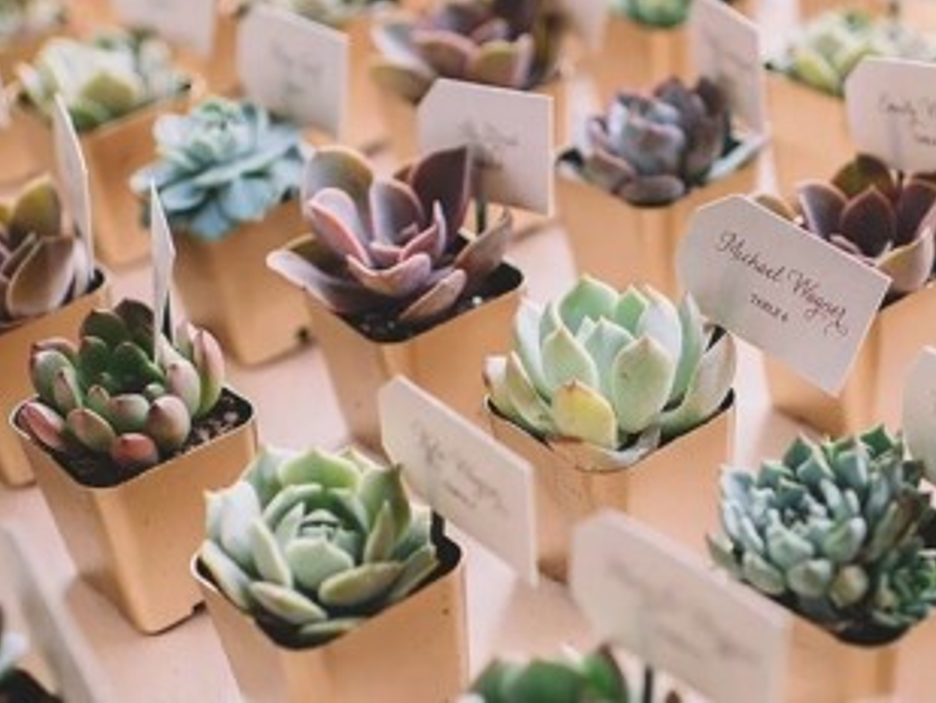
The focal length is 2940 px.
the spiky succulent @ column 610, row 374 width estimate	2.4 inches.
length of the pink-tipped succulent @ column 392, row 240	2.4 inches.
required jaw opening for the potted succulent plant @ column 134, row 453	2.2 inches.
